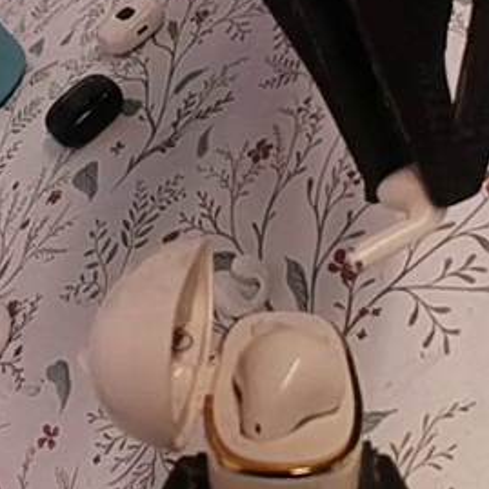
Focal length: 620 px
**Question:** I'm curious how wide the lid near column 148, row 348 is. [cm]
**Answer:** 1.6 cm

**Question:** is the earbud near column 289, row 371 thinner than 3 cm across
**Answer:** Yes

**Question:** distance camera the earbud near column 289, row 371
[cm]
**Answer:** 7.8 cm

